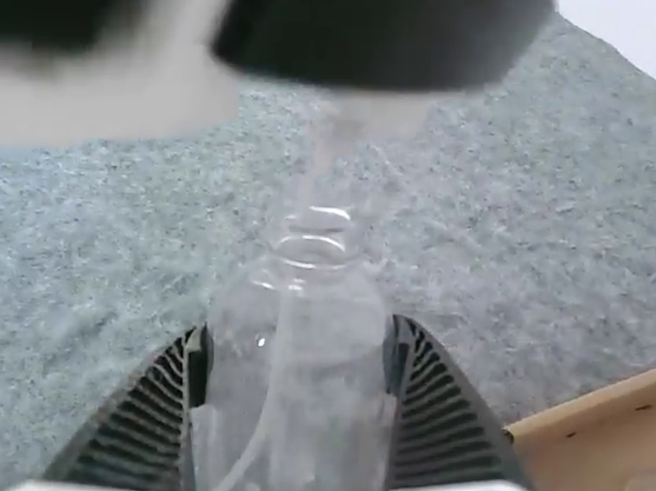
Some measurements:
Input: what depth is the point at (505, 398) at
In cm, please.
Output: Looks like 23.9 cm.
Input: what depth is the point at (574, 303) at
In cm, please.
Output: Looks like 27.0 cm.
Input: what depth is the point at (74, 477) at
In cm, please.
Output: Looks like 7.7 cm.
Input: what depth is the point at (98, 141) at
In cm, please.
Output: Looks like 30.1 cm.
